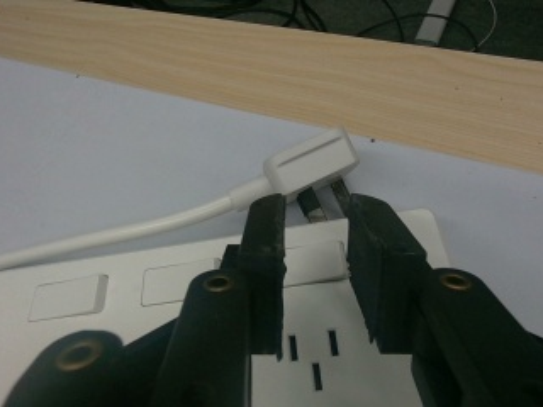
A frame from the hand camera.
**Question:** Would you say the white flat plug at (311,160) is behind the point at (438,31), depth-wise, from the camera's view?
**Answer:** No.

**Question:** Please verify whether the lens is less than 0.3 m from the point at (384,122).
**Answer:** Yes.

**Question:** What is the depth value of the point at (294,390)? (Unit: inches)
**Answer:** 4.2

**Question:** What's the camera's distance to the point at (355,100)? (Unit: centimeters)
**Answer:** 22.1

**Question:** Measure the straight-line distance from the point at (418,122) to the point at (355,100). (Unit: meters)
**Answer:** 0.039

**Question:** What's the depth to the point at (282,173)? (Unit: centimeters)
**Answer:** 13.7

